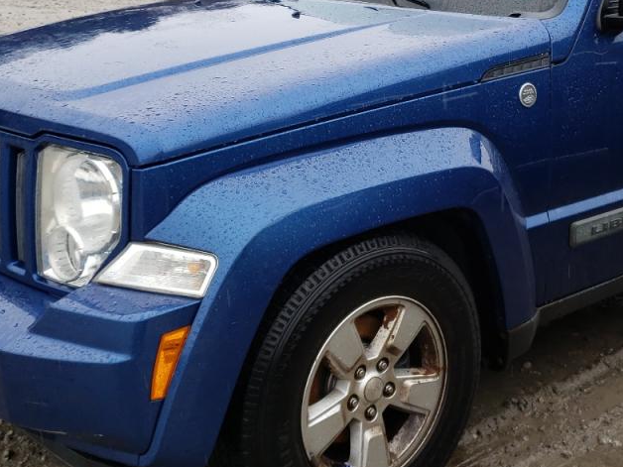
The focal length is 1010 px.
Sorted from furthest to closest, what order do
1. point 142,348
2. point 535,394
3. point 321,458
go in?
point 535,394 > point 321,458 > point 142,348

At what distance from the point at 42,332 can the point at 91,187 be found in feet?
1.20

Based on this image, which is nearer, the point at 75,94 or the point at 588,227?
the point at 75,94

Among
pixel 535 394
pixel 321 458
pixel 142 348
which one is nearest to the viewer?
pixel 142 348

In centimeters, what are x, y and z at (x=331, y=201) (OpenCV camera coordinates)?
(5, -8, 256)

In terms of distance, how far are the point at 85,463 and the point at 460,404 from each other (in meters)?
1.10

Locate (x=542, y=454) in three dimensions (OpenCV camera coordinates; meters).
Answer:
(0.77, 0.74, 3.37)

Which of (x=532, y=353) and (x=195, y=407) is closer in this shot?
(x=195, y=407)

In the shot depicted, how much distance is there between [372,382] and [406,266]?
343 mm

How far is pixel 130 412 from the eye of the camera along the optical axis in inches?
96.0

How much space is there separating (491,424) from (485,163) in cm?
112

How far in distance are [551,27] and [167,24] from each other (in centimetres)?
131

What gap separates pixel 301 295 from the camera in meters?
2.59

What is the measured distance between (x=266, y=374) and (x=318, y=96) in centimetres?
72

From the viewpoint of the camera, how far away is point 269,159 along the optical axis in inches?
101

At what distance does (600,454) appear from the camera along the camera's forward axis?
336 centimetres

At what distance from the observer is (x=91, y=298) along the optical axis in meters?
2.47

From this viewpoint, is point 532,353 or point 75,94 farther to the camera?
point 532,353

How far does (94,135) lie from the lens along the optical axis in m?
2.48

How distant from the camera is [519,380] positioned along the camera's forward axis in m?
3.91

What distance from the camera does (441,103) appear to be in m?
2.83

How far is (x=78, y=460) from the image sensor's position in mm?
2682

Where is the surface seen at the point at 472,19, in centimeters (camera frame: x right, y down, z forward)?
(51, -68, 315)
